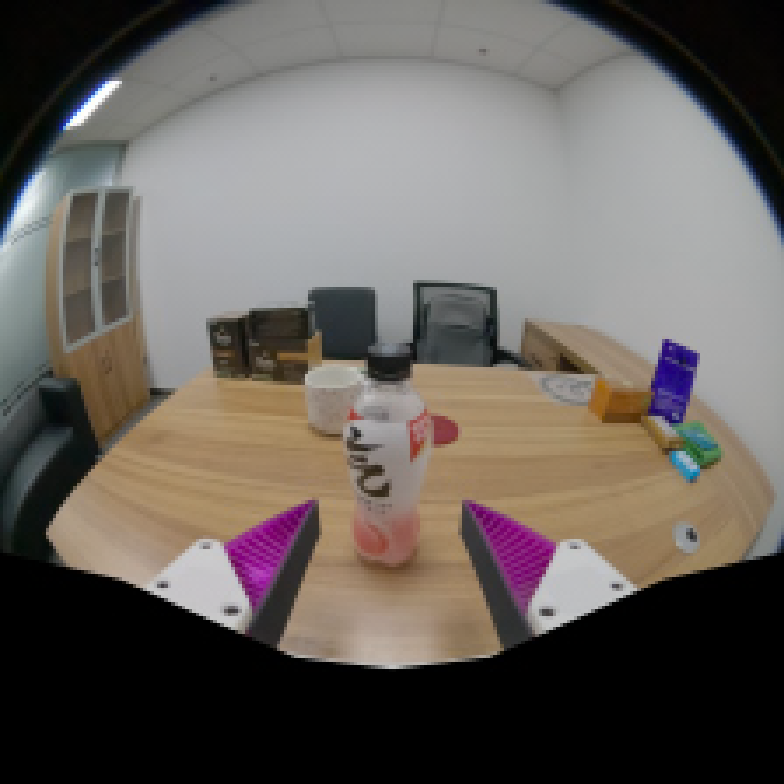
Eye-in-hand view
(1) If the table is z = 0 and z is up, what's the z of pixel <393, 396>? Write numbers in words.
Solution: eighteen centimetres
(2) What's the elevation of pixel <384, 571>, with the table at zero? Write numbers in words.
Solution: zero centimetres
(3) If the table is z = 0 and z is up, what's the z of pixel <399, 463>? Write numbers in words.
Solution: fourteen centimetres
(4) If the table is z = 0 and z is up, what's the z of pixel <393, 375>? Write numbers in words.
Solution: twenty centimetres
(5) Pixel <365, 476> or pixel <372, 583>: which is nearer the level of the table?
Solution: pixel <372, 583>
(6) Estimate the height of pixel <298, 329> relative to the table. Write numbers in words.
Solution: twelve centimetres
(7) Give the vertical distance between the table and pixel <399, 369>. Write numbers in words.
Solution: twenty centimetres
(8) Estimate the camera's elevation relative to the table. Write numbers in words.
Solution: twenty-seven centimetres
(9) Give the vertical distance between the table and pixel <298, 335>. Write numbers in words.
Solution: eleven centimetres
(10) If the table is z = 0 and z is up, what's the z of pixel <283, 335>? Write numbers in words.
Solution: eleven centimetres
